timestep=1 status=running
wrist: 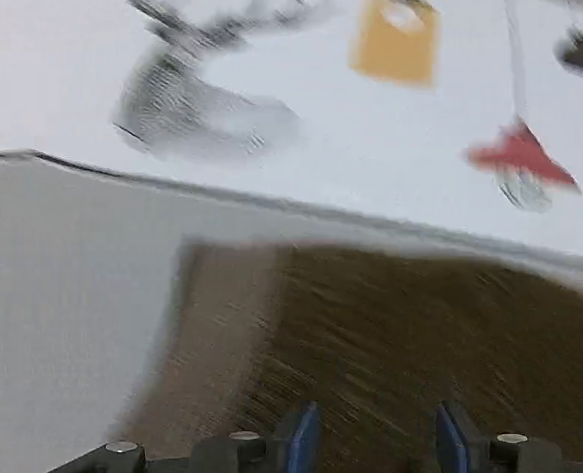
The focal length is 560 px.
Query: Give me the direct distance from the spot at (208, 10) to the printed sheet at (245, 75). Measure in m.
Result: 0.089 m
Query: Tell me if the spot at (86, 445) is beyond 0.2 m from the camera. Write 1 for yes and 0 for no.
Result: 1
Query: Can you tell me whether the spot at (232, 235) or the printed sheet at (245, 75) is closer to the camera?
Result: The spot at (232, 235)
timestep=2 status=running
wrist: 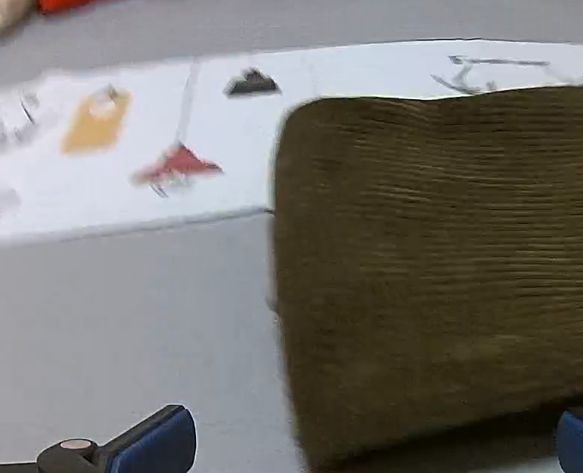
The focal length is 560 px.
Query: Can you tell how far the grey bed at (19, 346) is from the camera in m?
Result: 0.349 m
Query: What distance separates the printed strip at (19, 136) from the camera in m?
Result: 0.566 m
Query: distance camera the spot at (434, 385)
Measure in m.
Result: 0.245 m
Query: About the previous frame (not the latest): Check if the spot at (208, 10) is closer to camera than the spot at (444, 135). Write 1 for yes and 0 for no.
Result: 0
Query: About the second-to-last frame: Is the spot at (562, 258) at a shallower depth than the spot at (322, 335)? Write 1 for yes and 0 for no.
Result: 0
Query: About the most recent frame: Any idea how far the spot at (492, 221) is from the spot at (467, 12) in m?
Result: 0.556 m
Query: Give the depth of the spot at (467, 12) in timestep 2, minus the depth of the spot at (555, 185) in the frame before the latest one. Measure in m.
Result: 0.424 m
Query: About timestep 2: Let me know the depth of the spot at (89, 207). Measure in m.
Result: 0.458 m
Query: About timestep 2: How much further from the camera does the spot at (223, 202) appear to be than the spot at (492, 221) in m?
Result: 0.121 m
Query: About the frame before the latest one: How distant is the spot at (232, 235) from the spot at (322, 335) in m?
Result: 0.111 m
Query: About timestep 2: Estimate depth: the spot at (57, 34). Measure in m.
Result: 0.800 m
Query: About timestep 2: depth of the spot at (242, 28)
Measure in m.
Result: 0.732 m
